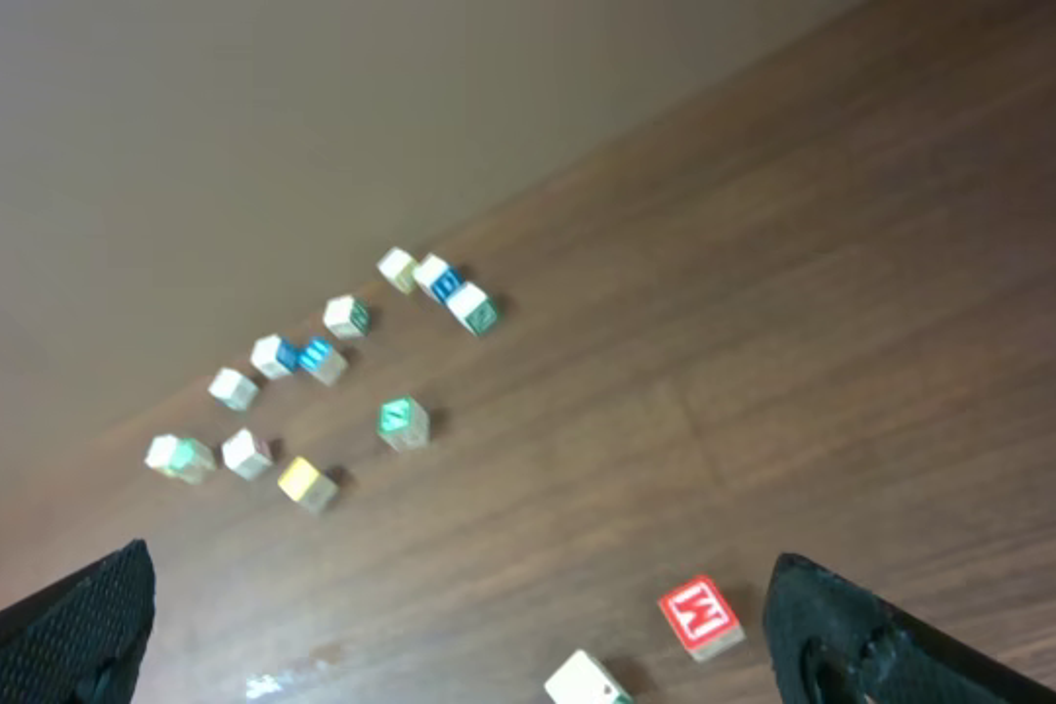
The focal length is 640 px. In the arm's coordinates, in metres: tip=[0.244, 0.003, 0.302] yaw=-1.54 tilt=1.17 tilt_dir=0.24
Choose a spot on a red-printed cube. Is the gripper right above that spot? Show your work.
Red-printed cube: pixel (703, 616)
Where the gripper would land: below the image
Gap right in the image ≈ 0.002 m
Gap up in the image ≈ 0.072 m
Image right, in the arm's axes = (cos(yaw), sin(yaw)) = (cos(-1.54), sin(-1.54)) = (0.031, -1.000)
Image up, in the arm's axes = (-sin(yaw), cos(yaw)) = (1.000, 0.031)
Move = gap right × image right + gap up × image up = 0.002 × (0.031, -1.000) + 0.072 × (1.000, 0.031) = (0.072, 0.000) m
Goal = tip + move = (0.244, 0.003) + (0.072, 0.000) = (0.316, 0.003) m
Distance to move = √(0.072² + 0.000²) = 0.072 m
Lined up (within 0.02 m)? 0.072 ≥ 0.02, so no
